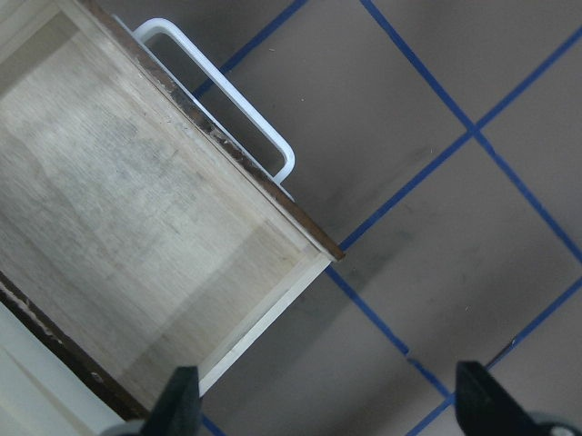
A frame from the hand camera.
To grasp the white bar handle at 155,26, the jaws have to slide left.
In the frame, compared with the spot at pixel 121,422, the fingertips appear higher.
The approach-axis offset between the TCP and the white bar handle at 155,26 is 20.0 cm.
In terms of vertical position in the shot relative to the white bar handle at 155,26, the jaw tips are further down.
